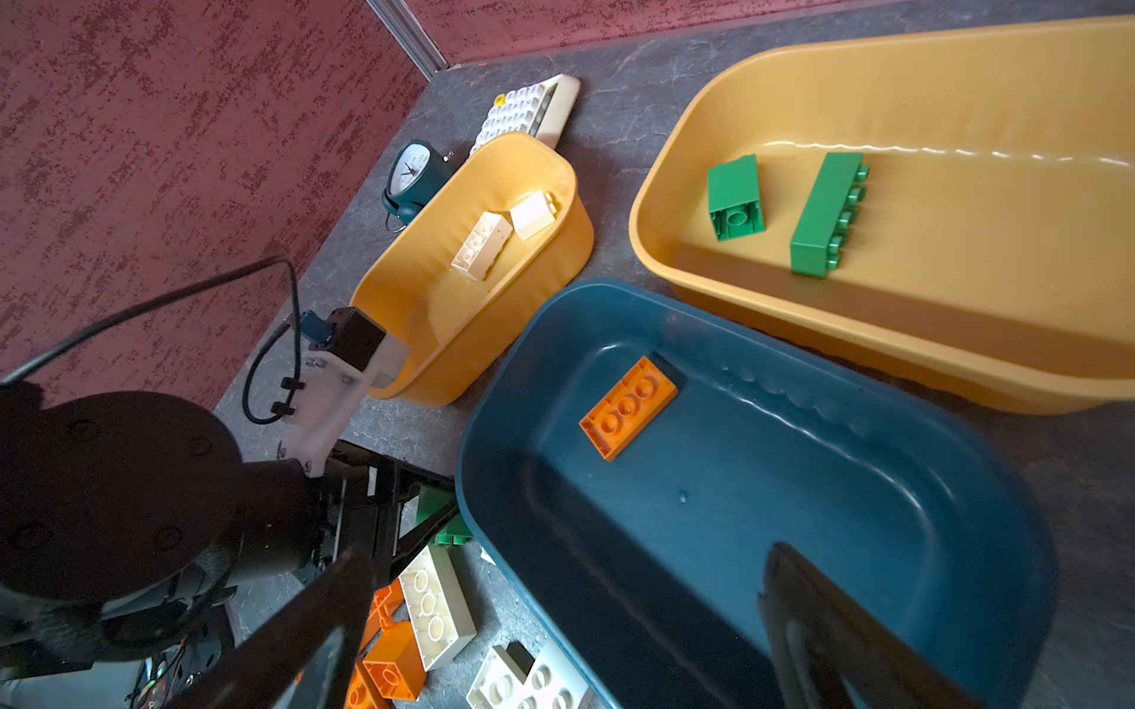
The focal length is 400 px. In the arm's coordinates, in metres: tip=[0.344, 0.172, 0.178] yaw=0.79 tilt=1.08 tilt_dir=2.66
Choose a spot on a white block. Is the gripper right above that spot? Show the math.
White block: at (435, 601)
Spot straight below the gripper: (703, 591)
Gap right in the image: about -0.177 m
Gap up in the image: about -0.006 m
Image right, in the arm's axes = (cos(yaw), sin(yaw)) = (cos(0.79), sin(0.79)) = (0.704, 0.710)
Image up, in the arm's axes = (-sin(yaw), cos(yaw)) = (-0.710, 0.704)
Move = gap right * image right + gap up * image up = -0.177 * (0.704, 0.710) + (-0.006) * (-0.710, 0.704) = (-0.120, -0.130) m
New position = tip + move = (0.344, 0.172) + (-0.120, -0.130) = (0.224, 0.042) m
Distance to move = sqrt((-0.120)^2 + (-0.130)^2) = 0.177 m
Lined up (within 0.02 m)? 0.177 >= 0.02, so no
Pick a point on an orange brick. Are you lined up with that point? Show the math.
Orange brick: at (644, 390)
Spot straight below the gripper: (703, 591)
Gap right in the image: about -0.017 m
Gap up in the image: about 0.110 m
Image right, in the arm's axes = (cos(yaw), sin(yaw)) = (cos(0.79), sin(0.79)) = (0.704, 0.710)
Image up, in the arm's axes = (-sin(yaw), cos(yaw)) = (-0.710, 0.704)
Move = gap right * image right + gap up * image up = -0.017 * (0.704, 0.710) + 0.110 * (-0.710, 0.704) = (-0.090, 0.065) m
New position = tip + move = (0.344, 0.172) + (-0.090, 0.065) = (0.254, 0.237) m
Distance to move = sqrt((-0.090)^2 + 0.065^2) = 0.111 m
Lined up (within 0.02 m)? 0.111 >= 0.02, so no
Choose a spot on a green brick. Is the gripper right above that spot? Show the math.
Green brick: at (837, 195)
Spot straight below the gripper: (703, 591)
Gap right in the image: about 0.117 m
Gap up in the image: about 0.185 m
Image right, in the arm's axes = (cos(yaw), sin(yaw)) = (cos(0.79), sin(0.79)) = (0.704, 0.710)
Image up, in the arm's axes = (-sin(yaw), cos(yaw)) = (-0.710, 0.704)
Move = gap right * image right + gap up * image up = 0.117 * (0.704, 0.710) + 0.185 * (-0.710, 0.704) = (-0.049, 0.213) m
New position = tip + move = (0.344, 0.172) + (-0.049, 0.213) = (0.295, 0.385) m
Distance to move = sqrt((-0.049)^2 + 0.213^2) = 0.219 m
Lined up (within 0.02 m)? 0.219 >= 0.02, so no
